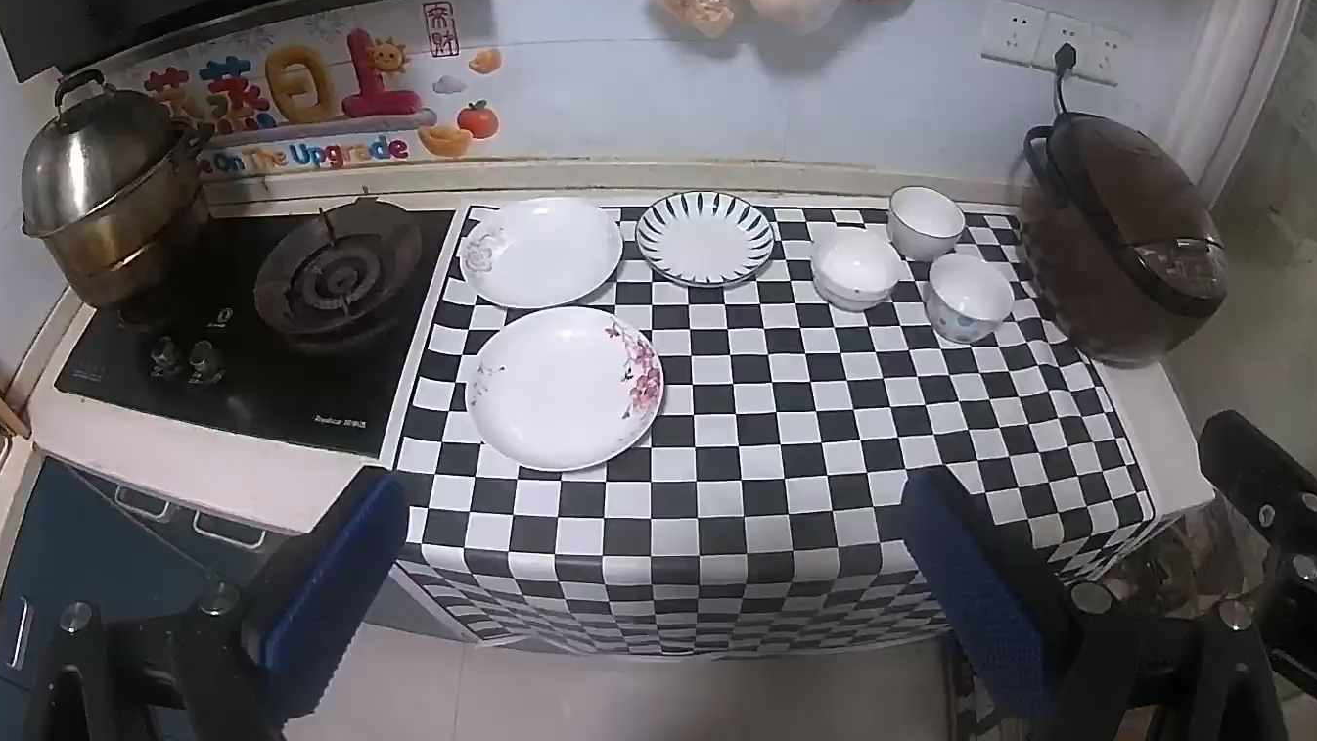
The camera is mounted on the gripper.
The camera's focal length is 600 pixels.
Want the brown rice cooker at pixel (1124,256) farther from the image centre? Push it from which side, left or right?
Left
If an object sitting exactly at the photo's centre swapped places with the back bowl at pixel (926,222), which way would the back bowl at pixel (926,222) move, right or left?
Left
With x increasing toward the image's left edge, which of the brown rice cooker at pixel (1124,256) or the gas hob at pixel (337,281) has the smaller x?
The brown rice cooker
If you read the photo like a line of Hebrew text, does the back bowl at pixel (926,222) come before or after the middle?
Before
